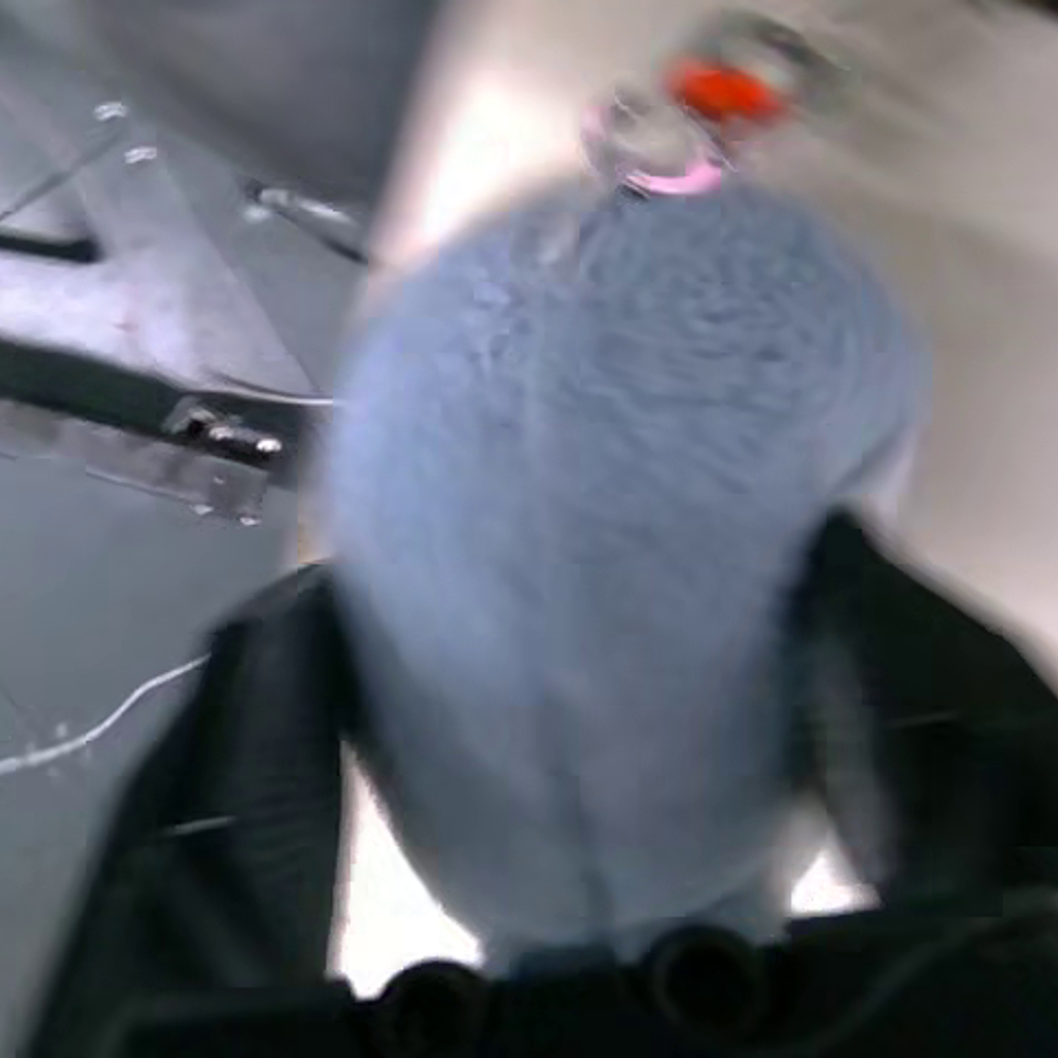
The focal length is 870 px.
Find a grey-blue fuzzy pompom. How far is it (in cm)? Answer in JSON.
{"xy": [605, 532], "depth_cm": 7.8}
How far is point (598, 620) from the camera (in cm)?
7.9
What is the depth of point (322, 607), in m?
0.09
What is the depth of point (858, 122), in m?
0.12
